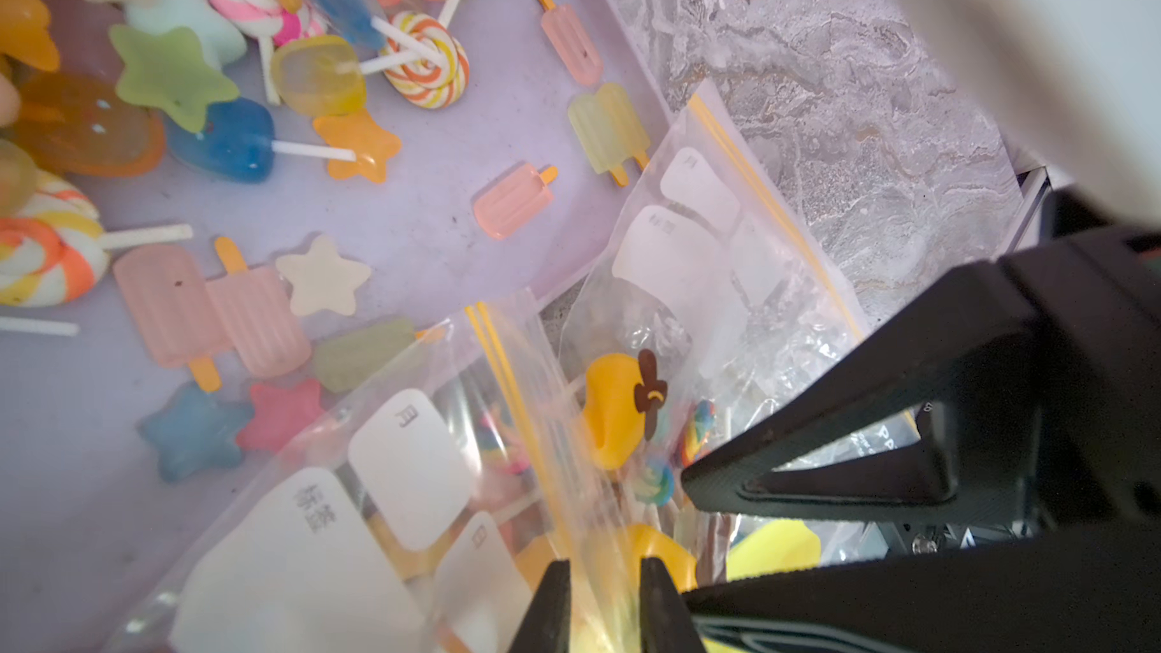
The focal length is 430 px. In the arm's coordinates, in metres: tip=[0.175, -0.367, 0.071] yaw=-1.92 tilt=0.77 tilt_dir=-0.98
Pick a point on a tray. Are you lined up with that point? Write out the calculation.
Tray: pixel (104, 553)
Spot straight below the gripper: (596, 570)
Offset right in the picture ≈ -0.099 m
Offset up in the picture ≈ 0.005 m
Picture right, in the arm's axes = (cos(yaw), sin(yaw)) = (cos(-1.92), sin(-1.92)) = (-0.342, -0.940)
Picture up, in the arm's axes = (-sin(yaw), cos(yaw)) = (0.940, -0.342)
Move = offset right × picture right + offset up × picture up = -0.099 × (-0.342, -0.940) + 0.005 × (0.940, -0.342) = (0.039, 0.091) m
New position = tip + move = (0.175, -0.367) + (0.039, 0.091) = (0.214, -0.276) m
Distance to move = √(0.039² + 0.091²) = 0.099 m
Lined up (within 0.02 m)? 0.099 ≥ 0.02, so no
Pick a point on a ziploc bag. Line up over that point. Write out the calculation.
Ziploc bag: pixel (341, 606)
Spot straight below the gripper: (596, 570)
Offset right in the picture ≈ -0.050 m
Offset up in the picture ≈ 0.004 m
Picture right, in the arm's axes = (cos(yaw), sin(yaw)) = (cos(-1.92), sin(-1.92)) = (-0.342, -0.940)
Picture up, in the arm's axes = (-sin(yaw), cos(yaw)) = (0.940, -0.342)
Move = offset right × picture right + offset up × picture up = -0.050 × (-0.342, -0.940) + 0.004 × (0.940, -0.342) = (0.021, 0.046) m
New position = tip + move = (0.175, -0.367) + (0.021, 0.046) = (0.196, -0.321) m
Distance to move = √(0.021² + 0.046²) = 0.051 m
Already lined up (within 0.02 m)? 0.051 ≥ 0.02, so no
